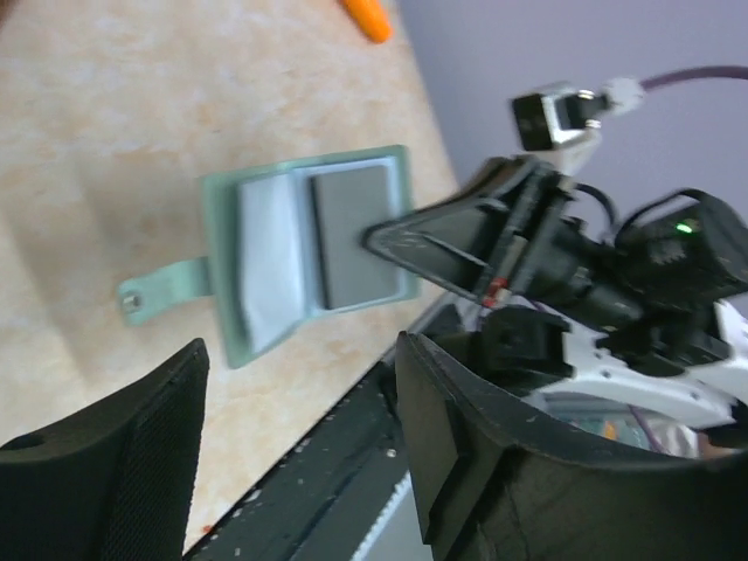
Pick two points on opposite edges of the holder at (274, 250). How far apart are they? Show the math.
Physical size ≈ 9.6 cm
Edge pixels: (253, 167), (283, 338)
Size in the image = √((283 - 253)² + (338 - 167)²) = 174 px
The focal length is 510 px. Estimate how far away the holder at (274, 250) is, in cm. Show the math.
Distance from the camera = focal length × physical size / size in the image = 510 × 9.6 / 174 = 28.1 cm
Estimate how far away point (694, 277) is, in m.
0.303
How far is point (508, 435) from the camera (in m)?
0.083
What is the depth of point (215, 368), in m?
0.377
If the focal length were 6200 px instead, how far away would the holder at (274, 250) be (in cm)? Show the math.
Distance from the camera = focal length × physical size / size in the image = 6200 × 9.6 / 174 = 342.1 cm
